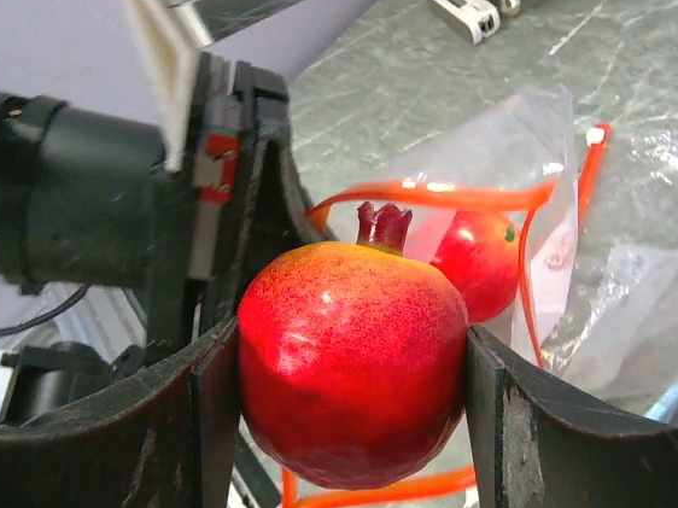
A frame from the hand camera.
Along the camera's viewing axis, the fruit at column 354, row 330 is 116mm out.
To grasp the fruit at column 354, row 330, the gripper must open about 69mm.
